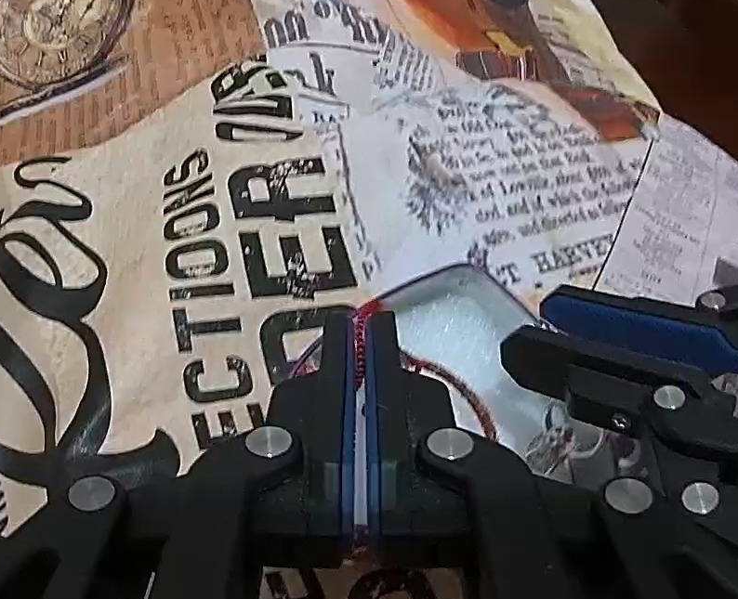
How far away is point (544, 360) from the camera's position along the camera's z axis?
14.0 centimetres

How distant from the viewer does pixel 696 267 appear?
245 millimetres

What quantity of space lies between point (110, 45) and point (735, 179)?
1.439 feet

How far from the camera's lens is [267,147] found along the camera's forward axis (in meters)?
0.238

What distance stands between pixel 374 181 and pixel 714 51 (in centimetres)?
208.6

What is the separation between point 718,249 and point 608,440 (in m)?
0.155

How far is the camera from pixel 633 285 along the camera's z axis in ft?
0.776

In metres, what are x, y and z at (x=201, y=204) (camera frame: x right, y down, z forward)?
(-0.066, -0.036, 0.216)

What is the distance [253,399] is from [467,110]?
18.4 centimetres

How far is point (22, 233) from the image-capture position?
217mm

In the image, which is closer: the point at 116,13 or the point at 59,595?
the point at 59,595

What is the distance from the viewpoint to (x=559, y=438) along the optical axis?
164 millimetres

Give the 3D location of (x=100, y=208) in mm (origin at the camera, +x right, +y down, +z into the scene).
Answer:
(-124, -38, 242)

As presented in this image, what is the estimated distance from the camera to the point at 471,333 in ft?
0.595

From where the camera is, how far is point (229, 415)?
0.587ft

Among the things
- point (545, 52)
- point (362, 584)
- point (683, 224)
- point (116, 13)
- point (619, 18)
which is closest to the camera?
point (362, 584)

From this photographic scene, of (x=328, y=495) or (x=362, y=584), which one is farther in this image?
(x=362, y=584)

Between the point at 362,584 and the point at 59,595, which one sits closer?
the point at 59,595

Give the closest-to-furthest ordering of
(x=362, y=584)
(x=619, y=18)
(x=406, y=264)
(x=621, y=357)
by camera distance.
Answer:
1. (x=621, y=357)
2. (x=362, y=584)
3. (x=406, y=264)
4. (x=619, y=18)

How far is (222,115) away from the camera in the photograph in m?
0.258

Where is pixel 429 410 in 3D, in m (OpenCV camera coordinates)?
(0.010, 0.019, 0.097)

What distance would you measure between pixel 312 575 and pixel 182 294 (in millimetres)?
104

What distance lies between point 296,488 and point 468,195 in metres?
0.190
